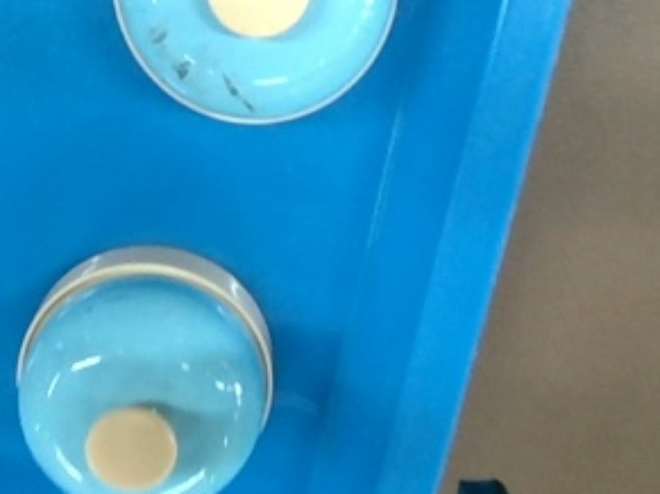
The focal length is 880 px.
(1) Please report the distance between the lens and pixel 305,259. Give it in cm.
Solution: 22.2 cm
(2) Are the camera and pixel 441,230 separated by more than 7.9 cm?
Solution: Yep
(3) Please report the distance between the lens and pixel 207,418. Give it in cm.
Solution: 19.5 cm
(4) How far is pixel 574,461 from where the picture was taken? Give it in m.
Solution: 0.250 m
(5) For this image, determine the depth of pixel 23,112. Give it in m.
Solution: 0.206 m
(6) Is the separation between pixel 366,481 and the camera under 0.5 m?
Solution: Yep
